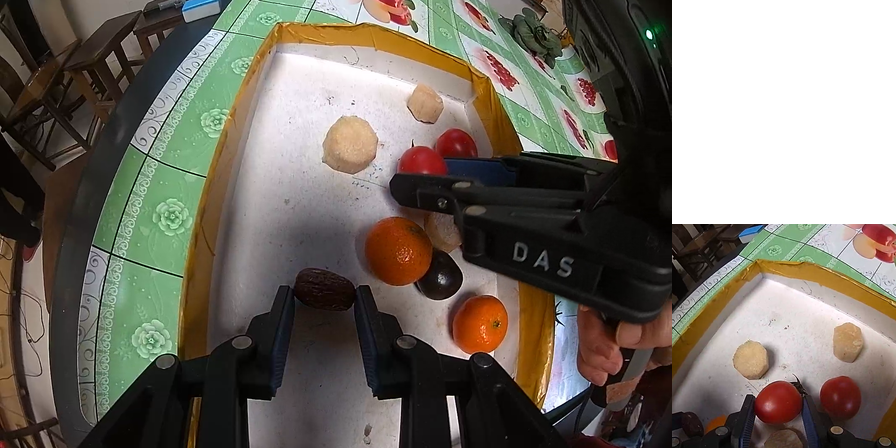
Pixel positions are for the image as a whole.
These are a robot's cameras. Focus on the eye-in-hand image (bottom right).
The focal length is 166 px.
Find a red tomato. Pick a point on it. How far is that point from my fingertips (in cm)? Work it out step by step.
Where the fingertips would meet: pixel (778, 402), depth ~ 12.9 cm
Red tomato: pixel (778, 402), depth ~ 10.5 cm
Forward = object depth - fingertip depth = 10.5 - 12.9 = -2.4 cm
Right of the fingertips ~ 0.0 cm
Down from the fingertips ~ -0.7 cm
Total distance = sqrt(forward**2 + right**2 + down**2) = sqrt((-2.4)**2 + 0.0**2 + (-0.7)**2) = 2.5 cm
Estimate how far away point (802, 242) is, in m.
0.18
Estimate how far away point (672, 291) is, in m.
1.10
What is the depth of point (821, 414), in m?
0.10
